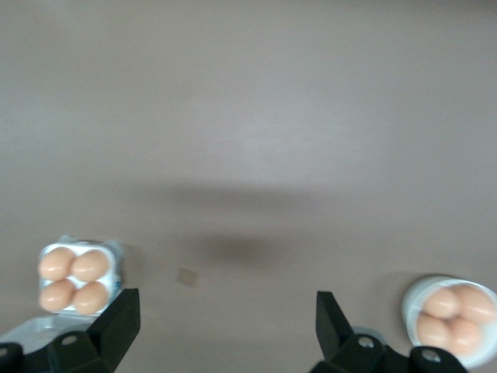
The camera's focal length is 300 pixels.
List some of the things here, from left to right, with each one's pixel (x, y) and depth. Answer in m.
1. brown egg: [55, 265], 0.392 m
2. brown egg: [57, 295], 0.399 m
3. brown egg: [89, 299], 0.395 m
4. brown egg: [91, 266], 0.399 m
5. clear plastic egg carton: [112, 251], 0.425 m
6. white bowl: [414, 300], 0.405 m
7. brown egg: [431, 330], 0.390 m
8. brown egg: [444, 303], 0.382 m
9. brown egg: [467, 337], 0.391 m
10. brown egg: [477, 307], 0.387 m

